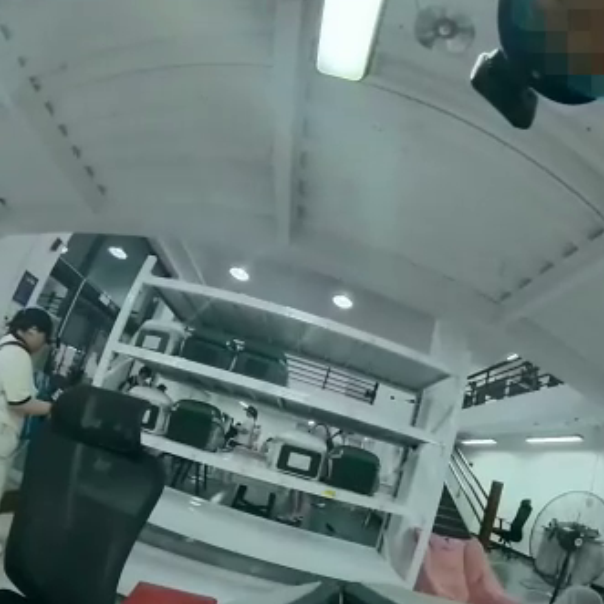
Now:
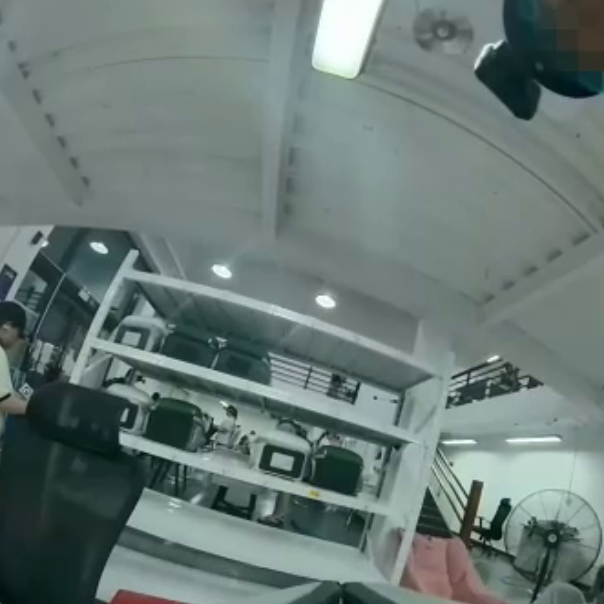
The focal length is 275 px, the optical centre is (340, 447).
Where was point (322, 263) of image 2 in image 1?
[337, 264]
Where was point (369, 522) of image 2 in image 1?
[386, 522]
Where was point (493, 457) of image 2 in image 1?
[513, 457]
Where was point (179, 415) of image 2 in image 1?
[199, 416]
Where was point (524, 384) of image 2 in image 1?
[544, 382]
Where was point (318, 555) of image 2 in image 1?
[335, 554]
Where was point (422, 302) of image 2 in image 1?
[438, 301]
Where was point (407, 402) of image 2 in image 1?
[424, 402]
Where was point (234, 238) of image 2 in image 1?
[249, 241]
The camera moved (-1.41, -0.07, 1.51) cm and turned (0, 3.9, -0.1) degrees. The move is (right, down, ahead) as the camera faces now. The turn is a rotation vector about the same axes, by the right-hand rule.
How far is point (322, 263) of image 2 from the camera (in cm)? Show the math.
Match in image 1: (337, 264)
Lens distortion: too large to triangulate
Depth by eye: about 200.9 cm
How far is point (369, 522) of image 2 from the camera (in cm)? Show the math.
Match in image 1: (386, 522)
Lens distortion: small
With the camera's turn undone = (386, 522) rotated by (0, -3.9, 0.1) degrees = (367, 521)
Disparity in x = 367 - 369 = -2 px, too small to triangulate
Depth by eye: about 207.5 cm
